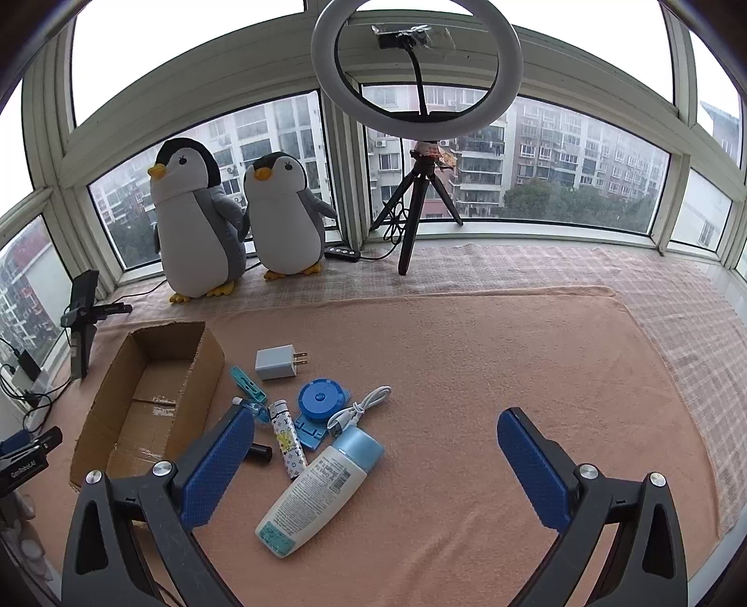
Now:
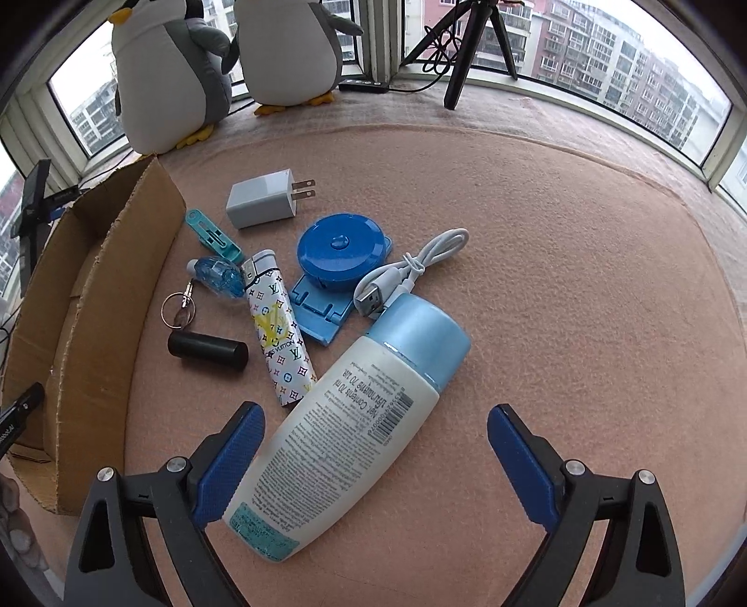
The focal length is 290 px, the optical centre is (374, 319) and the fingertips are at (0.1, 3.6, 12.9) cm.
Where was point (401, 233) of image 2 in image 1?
[356, 388]
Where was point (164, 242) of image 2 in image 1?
[214, 381]
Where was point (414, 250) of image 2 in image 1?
[361, 399]
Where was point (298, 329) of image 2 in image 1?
[299, 441]
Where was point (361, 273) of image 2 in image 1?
[330, 414]
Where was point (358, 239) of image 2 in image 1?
[329, 395]
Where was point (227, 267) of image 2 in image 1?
[260, 407]
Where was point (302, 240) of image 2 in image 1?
[300, 394]
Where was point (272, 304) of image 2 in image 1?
[285, 429]
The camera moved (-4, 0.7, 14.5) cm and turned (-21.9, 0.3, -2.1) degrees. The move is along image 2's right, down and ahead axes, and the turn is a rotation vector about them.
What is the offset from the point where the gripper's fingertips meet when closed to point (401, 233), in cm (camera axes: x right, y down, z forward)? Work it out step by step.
Match in image 1: (356, 388)
Lens distortion: small
Without the rotation = (356, 388) rotated by (21.9, -0.3, 2.1) degrees = (354, 275)
Disparity in x = 354 - 401 = -47 px
Pixels from centre = 354 - 374 = -20 px
Depth = (focal length * move right - pixels from centre * move ahead) / disparity = (290 * (-4) - (-20) * 14.5) / (-47) = (-1160 - (-290)) / (-47) = -870 / (-47) = 18.5 cm
Right of the camera: about 1.8 cm
Down from the camera: about -5.7 cm
Offset = (right, down, depth) - fingertips = (1.8, -5.7, 18.5) - (0.1, 3.6, 12.9) = (1.7, -9.3, 5.6) cm
Would the fingertips close on that exact spot? no
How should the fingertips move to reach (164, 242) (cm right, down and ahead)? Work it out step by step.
Match in image 1: (214, 381)
Lens distortion: too large to triangulate
Estimated depth: about 17.5 cm
Right of the camera: about -16.3 cm
Down from the camera: about -6.0 cm
Offset = (right, down, depth) - fingertips = (-16.3, -6.0, 17.5) - (0.1, 3.6, 12.9) = (-16.4, -9.6, 4.6) cm
Would the fingertips close on that exact spot? no
